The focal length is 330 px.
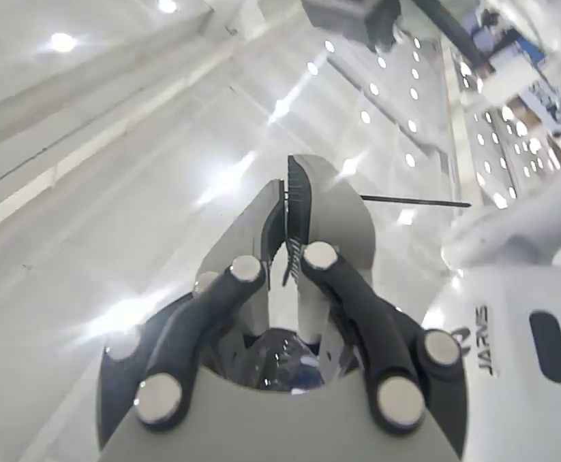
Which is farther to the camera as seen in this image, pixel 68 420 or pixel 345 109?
pixel 345 109

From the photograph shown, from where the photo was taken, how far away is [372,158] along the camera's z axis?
6.183 m

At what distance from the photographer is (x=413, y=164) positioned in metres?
6.576

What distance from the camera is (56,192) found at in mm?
5030

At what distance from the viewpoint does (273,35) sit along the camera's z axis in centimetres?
579.4

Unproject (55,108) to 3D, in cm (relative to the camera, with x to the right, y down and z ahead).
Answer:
(-352.6, -189.6, 478.9)

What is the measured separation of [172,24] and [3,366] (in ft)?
18.481

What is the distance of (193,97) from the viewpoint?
5.169 m

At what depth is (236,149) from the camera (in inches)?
202.85

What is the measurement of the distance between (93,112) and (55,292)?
2.817 m

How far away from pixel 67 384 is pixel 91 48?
191.44 inches

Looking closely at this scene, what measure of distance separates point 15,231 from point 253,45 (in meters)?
4.993

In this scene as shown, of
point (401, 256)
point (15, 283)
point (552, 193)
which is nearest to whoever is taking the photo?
point (552, 193)

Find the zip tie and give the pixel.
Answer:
(414, 203)

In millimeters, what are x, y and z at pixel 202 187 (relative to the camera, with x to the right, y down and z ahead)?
(-1113, -641, 4929)

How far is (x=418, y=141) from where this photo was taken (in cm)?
669.4

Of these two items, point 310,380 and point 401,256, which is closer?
point 310,380

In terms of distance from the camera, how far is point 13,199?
4.634 meters
